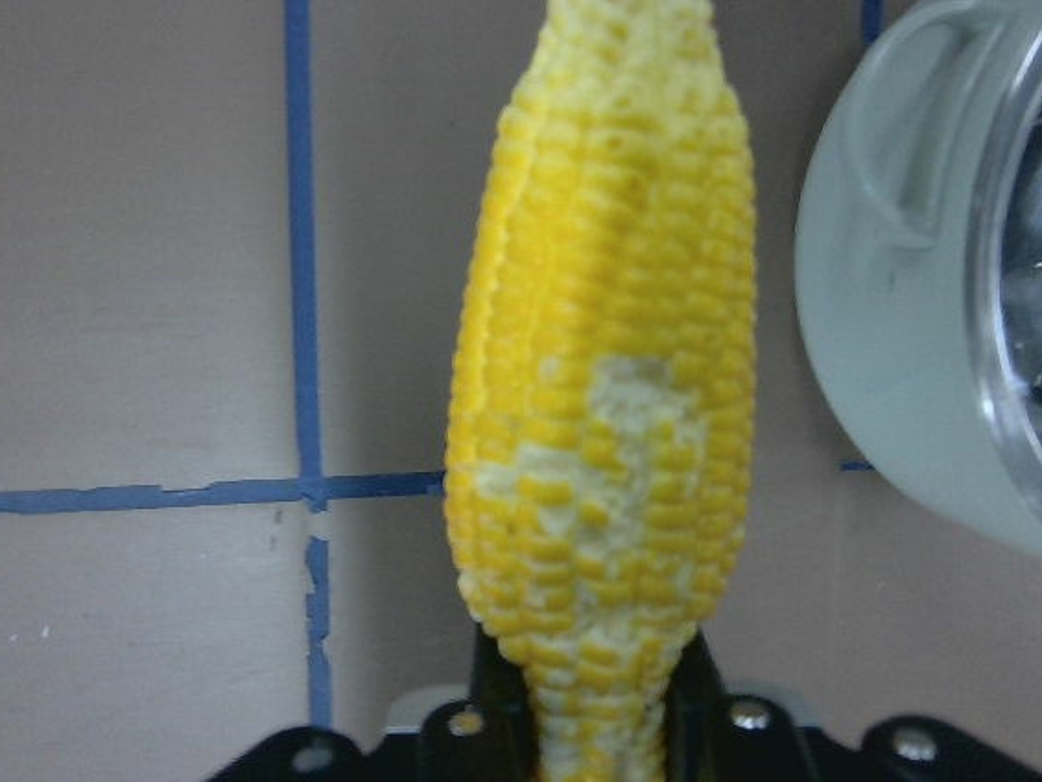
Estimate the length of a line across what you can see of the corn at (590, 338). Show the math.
Actual span ≈ 4.3 cm
Endpoints: (460, 332), (751, 346)
Span in the image = √((751 - 460)² + (346 - 332)²) = 291 px
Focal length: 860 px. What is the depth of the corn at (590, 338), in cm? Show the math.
Depth = focal length × actual span / span in the image = 860 × 4.3 / 291 = 12.7 cm
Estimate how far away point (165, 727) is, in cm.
38.0
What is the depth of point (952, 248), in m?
0.25
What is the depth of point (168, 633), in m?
0.38
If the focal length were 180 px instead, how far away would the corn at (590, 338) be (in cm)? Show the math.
Depth = focal length × actual span / span in the image = 180 × 4.3 / 291 = 2.7 cm
